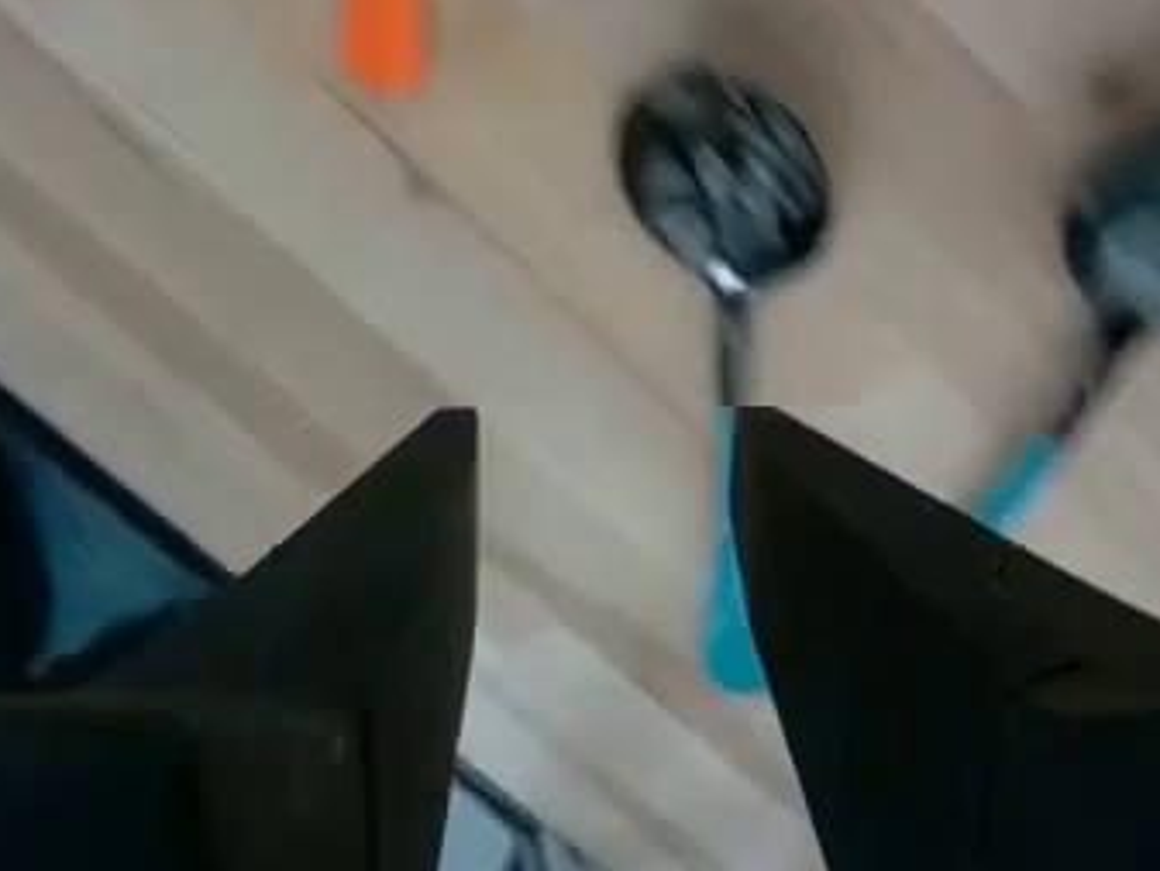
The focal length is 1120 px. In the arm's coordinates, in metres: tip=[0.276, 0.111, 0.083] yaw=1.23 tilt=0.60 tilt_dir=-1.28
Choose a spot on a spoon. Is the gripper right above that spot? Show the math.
Spoon: pixel (724, 177)
Going straight down, the gripper lands at: (867, 86)
Gap right in the picture ~ -0.015 m
Gap up in the picture ~ -0.014 m
Picture right, in the arm's axes = (cos(yaw), sin(yaw)) = (cos(1.23), sin(1.23)) = (0.334, 0.942)
Picture up, in the arm's axes = (-sin(yaw), cos(yaw)) = (-0.942, 0.334)
Move = gap right * picture right + gap up * picture up = -0.015 * (0.334, 0.942) + (-0.014) * (-0.942, 0.334) = (0.008, -0.019) m
New position = tip + move = (0.276, 0.111) + (0.008, -0.019) = (0.284, 0.092) m
Length of the move = sqrt(0.008**2 + (-0.019)**2) = 0.021 m
Lined up (within 0.02 m)? 0.021 >= 0.02, so no
